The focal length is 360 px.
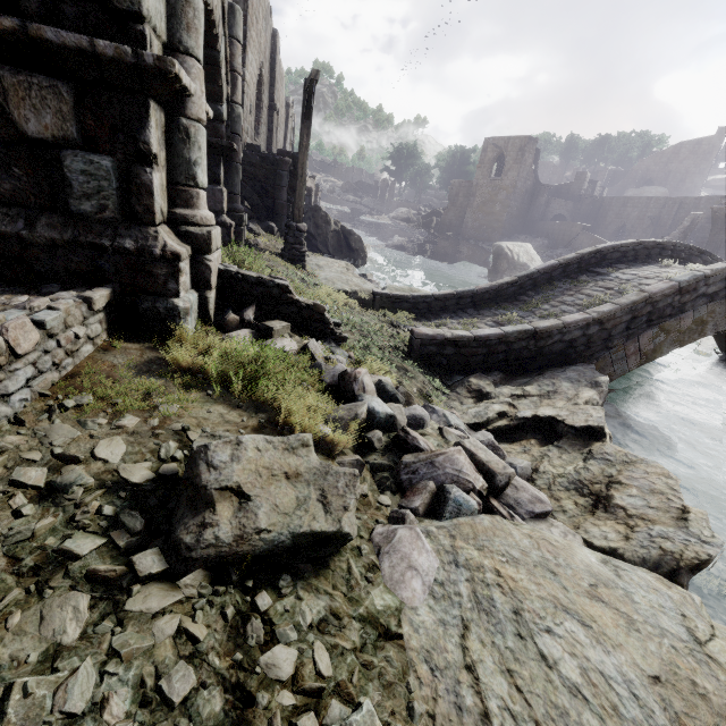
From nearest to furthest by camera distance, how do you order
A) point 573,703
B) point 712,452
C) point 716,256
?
1. point 573,703
2. point 712,452
3. point 716,256

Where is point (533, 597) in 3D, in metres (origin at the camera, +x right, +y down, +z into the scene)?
(1.24, 1.71, 2.64)

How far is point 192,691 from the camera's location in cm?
163

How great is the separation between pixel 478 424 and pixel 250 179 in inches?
497

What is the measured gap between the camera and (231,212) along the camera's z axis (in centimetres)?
962

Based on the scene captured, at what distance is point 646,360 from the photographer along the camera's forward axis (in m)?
9.08

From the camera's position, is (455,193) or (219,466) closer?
(219,466)

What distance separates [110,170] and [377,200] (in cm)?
7942

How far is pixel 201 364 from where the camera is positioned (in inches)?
152

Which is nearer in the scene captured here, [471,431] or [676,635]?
[676,635]

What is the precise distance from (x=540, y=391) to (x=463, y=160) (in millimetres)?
80766

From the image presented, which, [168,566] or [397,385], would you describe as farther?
[397,385]

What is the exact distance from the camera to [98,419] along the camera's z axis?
2.86 meters

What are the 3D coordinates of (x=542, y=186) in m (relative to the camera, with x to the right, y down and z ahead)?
(21.04, -20.64, 42.47)

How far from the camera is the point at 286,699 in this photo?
5.53ft

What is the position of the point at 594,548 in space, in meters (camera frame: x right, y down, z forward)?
(2.44, 1.95, 3.82)

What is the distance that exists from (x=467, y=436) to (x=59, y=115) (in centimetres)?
585

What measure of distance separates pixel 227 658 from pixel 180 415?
80.0 inches

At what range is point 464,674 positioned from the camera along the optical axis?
211 cm

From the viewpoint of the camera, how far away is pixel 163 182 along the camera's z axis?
4297 millimetres

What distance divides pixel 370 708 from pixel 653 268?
46.3 feet

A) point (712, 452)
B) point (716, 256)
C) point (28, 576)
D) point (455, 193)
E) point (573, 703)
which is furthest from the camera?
point (455, 193)

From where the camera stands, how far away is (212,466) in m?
2.28
